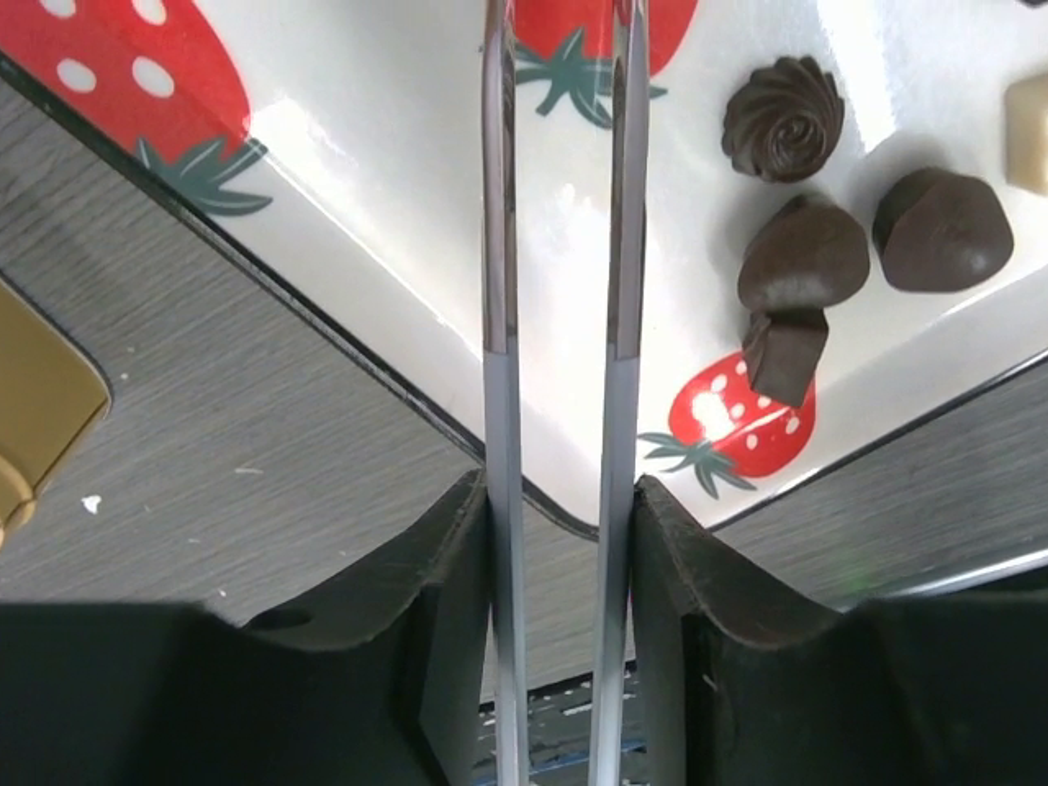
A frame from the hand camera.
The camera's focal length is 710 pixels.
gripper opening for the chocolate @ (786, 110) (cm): 2.7
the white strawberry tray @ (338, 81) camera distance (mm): 169
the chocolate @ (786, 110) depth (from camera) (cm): 16.1
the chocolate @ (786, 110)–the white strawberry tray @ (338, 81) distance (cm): 10.6
